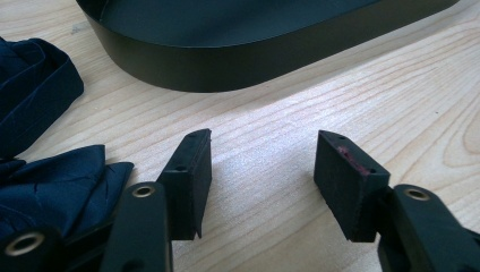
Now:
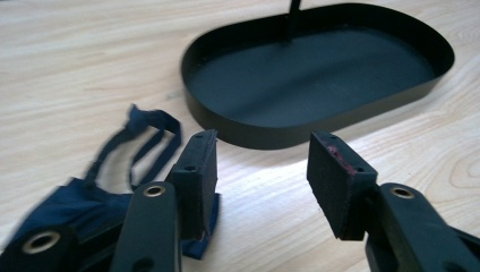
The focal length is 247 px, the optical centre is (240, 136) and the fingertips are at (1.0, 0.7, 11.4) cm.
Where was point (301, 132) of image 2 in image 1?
[274, 55]
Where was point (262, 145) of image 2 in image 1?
[211, 86]
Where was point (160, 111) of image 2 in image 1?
[38, 41]
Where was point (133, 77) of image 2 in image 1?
[27, 5]
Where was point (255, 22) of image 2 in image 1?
out of view
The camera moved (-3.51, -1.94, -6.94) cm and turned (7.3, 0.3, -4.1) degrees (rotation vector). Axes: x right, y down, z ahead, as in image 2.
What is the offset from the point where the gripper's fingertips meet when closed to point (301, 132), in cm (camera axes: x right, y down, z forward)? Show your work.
In image 1: (274, 55)
Lens distortion: small
Without the rotation = (274, 55) rotated by (-7.3, -0.3, 4.1) degrees = (276, 91)
Parallax in y = 91 - 132 = -41 px
Pixels from centre = 91 - 136 = -45 px
Depth = (focal length * move down - pixels from centre * move ahead) / parallax = (247 * (-1.94) - (-45) * (-6.94)) / (-41) = (-479.18 - 312.3) / (-41) = -791.48 / (-41) = 19.3 cm
Right of the camera = (x - centre x) * depth / focal length = (301 - 240) * 19.3 / 247 = 4.8 cm
Down from the camera = (y - centre y) * depth / focal length = (132 - 136) * 19.3 / 247 = -0.3 cm
Offset = (right, down, depth) - fingertips = (4.8, -0.3, 19.3) - (1.0, 0.7, 11.4) = (3.8, -1.0, 7.9) cm
Is that point where the fingertips would close? no
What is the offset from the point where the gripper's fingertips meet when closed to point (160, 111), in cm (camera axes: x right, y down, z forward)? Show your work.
In image 1: (38, 41)
Lens distortion: small
Without the rotation = (38, 41) rotated by (-7.3, -0.3, 4.1) degrees = (50, 62)
Parallax in x = 50 - 160 = -110 px
Pixels from centre = 50 - 240 = -190 px
Depth = (focal length * move right - pixels from centre * move ahead) / parallax = (247 * (-3.51) - (-190) * (-6.94)) / (-110) = (-866.97 - 1318.6) / (-110) = -2185.57 / (-110) = 19.9 cm
Right of the camera = (x - centre x) * depth / focal length = (160 - 240) * 19.9 / 247 = -6.4 cm
Down from the camera = (y - centre y) * depth / focal length = (111 - 136) * 19.9 / 247 = -2.0 cm
Offset = (right, down, depth) - fingertips = (-6.4, -2.0, 19.9) - (1.0, 0.7, 11.4) = (-7.4, -2.7, 8.5) cm
Is that point where the fingertips would close? no
